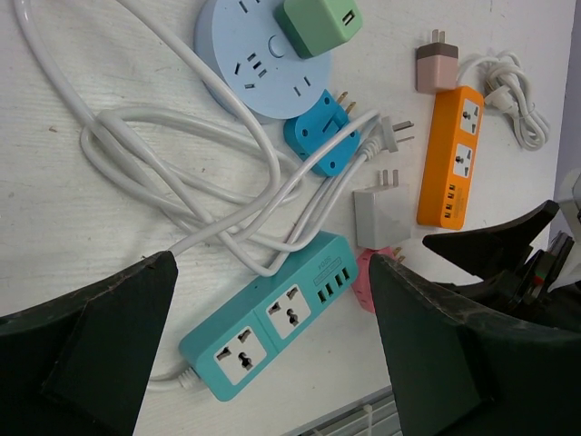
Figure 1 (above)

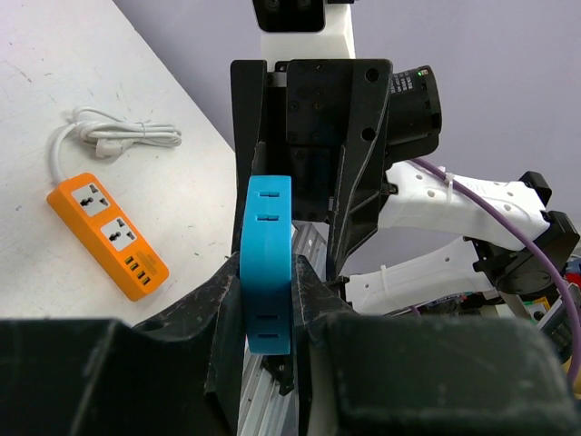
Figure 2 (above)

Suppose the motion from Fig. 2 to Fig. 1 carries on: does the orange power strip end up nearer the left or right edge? right
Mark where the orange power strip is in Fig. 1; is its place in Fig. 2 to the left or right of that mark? left
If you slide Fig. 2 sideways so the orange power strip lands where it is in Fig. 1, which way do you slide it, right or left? right
